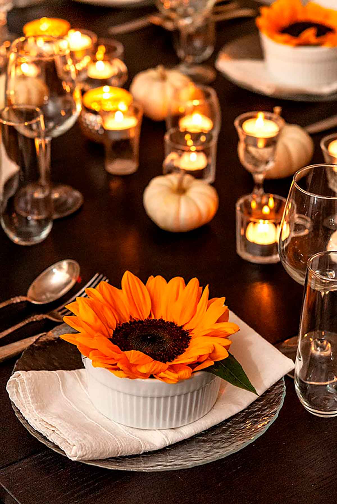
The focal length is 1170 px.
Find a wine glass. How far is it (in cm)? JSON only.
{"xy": [50, 95], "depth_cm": 125.3}
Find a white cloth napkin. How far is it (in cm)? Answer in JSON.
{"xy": [112, 438], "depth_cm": 93.0}
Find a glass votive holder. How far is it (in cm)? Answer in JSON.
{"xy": [122, 138], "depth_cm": 131.9}
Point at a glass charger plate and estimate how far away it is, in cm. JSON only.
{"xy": [173, 453], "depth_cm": 93.1}
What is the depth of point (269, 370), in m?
0.991
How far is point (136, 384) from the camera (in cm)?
92.7
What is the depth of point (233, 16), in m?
1.781
